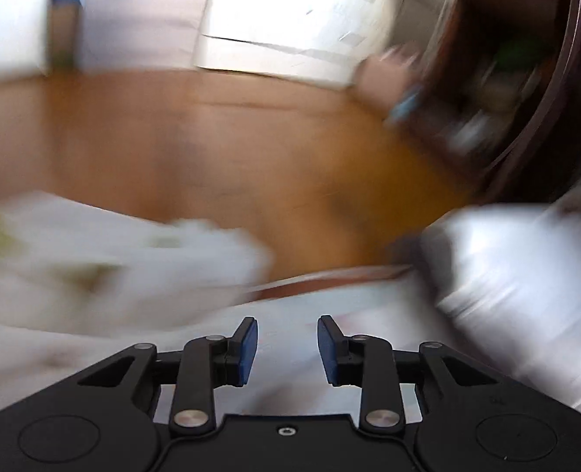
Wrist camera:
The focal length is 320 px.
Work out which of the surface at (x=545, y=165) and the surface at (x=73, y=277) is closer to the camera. surface at (x=73, y=277)
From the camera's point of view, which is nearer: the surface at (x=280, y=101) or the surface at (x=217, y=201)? surface at (x=217, y=201)
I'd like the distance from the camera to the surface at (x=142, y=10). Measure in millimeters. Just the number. 818
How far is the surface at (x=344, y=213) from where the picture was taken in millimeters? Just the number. 497
